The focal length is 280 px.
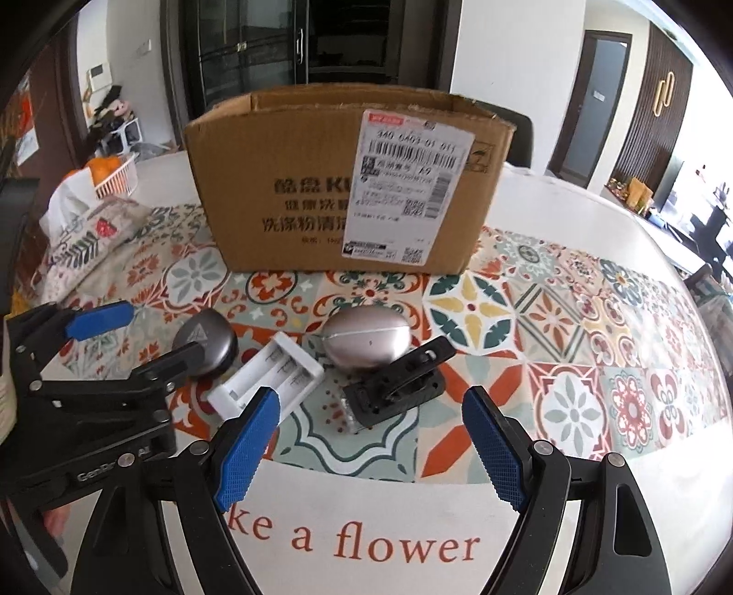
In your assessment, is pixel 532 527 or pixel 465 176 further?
pixel 465 176

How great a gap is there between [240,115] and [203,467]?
194 millimetres

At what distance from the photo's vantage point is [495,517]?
13.8cm

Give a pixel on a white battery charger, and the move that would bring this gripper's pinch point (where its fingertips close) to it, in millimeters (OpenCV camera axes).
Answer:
(268, 377), offset (-73, 7, 58)

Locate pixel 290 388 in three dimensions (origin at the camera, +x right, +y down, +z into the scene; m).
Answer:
(-0.055, 0.050, 0.184)

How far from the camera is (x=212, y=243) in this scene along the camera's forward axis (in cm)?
28.4

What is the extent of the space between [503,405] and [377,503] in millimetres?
115

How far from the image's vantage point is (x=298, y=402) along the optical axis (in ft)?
0.58

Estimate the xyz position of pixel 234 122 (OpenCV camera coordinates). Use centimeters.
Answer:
(-9.1, -12.9, 14.0)

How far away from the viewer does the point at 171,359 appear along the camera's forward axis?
0.388 feet

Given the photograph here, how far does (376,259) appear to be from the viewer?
246 millimetres

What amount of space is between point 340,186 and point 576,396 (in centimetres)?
25.9

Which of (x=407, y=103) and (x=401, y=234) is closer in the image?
(x=401, y=234)

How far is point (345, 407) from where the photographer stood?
16.6cm

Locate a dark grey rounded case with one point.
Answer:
(206, 341)

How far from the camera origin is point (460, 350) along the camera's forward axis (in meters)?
0.22

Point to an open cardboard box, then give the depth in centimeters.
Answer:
(347, 192), 19.1 centimeters

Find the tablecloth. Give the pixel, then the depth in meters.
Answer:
(572, 365), 0.210 meters

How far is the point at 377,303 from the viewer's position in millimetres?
243

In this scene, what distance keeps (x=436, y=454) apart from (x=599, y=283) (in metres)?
0.32

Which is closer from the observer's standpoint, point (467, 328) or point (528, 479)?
point (528, 479)

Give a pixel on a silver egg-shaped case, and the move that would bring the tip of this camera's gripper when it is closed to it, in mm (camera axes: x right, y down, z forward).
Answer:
(363, 336), offset (-5, -22, 58)
